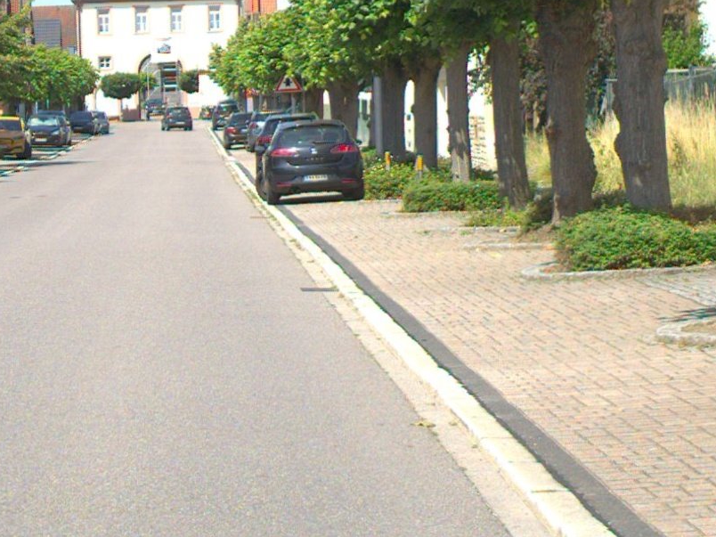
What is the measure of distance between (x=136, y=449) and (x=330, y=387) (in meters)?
3.38

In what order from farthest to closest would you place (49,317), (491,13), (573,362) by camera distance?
1. (491,13)
2. (49,317)
3. (573,362)

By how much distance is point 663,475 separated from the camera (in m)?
12.6

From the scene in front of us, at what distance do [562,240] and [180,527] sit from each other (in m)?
20.4

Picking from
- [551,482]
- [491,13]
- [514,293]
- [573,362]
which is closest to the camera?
[551,482]

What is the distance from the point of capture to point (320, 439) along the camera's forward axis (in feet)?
46.7

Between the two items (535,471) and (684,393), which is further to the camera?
(684,393)

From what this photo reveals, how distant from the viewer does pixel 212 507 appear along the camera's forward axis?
11.9 metres

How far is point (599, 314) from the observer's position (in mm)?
21702

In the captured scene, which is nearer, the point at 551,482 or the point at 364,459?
the point at 551,482

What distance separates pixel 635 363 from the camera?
17758 mm

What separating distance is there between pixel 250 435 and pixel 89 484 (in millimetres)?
2122

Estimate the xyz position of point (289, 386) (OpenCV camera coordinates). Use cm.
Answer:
(-38, 65, 1695)

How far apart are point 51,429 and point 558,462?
2.67 metres

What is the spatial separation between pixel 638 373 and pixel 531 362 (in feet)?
3.94

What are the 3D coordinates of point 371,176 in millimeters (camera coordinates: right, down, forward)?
(238, -1582, 53111)

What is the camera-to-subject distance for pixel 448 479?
1286 centimetres

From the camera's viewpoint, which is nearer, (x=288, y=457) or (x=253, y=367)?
(x=288, y=457)

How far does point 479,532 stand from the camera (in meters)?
11.3

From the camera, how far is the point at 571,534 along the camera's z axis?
11.2m

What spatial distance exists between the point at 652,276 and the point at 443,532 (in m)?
14.3

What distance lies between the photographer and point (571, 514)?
37.8 ft

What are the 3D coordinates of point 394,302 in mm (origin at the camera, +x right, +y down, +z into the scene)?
(288, 269, 24301)
